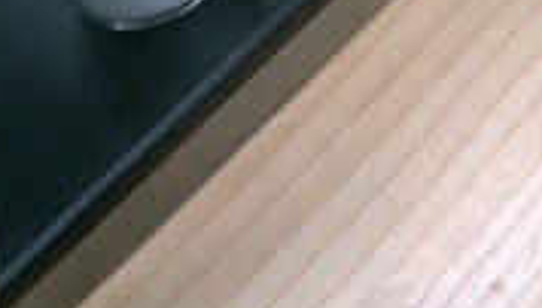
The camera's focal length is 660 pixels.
Input: Estimate depth: the spot at column 31, row 41. No need to be exact.
Output: ~23 centimetres
Input: What depth would a depth sensor at the camera report for the spot at column 284, row 157? No need to be exact.
Output: ~18 centimetres
Input: Which one is more distant from the lens: the spot at column 56, row 35 or the spot at column 245, row 181?
Output: The spot at column 56, row 35
Input: What's the camera's distance to the spot at column 248, row 214? No need to be exact.
Output: ~17 centimetres
Input: the camera and the spot at column 363, row 187 less than 30 centimetres apart? Answer yes or no.
Output: Yes
Input: What's the camera's distance to the spot at column 439, row 123? No need to be exact.
Output: ~17 centimetres
